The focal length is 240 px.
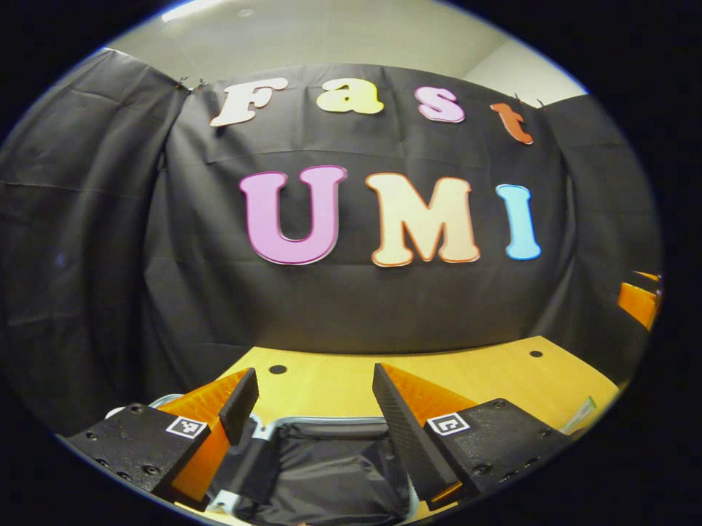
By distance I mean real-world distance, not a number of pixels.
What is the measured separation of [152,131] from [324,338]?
1.095 m

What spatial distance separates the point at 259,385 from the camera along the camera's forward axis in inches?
19.15

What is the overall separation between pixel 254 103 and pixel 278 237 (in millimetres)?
604

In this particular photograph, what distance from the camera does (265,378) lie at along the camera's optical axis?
52.2 centimetres

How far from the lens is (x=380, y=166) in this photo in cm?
64.6

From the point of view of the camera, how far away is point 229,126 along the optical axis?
607 mm

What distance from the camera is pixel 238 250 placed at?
2.120ft

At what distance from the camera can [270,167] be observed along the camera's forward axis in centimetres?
62.7

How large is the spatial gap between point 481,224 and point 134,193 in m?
1.155

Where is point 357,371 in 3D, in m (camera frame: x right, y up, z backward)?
(0.028, -0.344, -0.593)

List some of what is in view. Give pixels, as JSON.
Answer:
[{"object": "small suitcase", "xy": [321, 467]}, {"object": "flat packet", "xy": [577, 416]}]

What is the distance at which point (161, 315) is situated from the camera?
64.3 cm

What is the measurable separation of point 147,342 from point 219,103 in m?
1.090

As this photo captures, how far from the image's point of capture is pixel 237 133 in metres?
0.613

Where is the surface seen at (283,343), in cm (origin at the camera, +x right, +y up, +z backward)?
(-21.2, -30.0, -69.4)
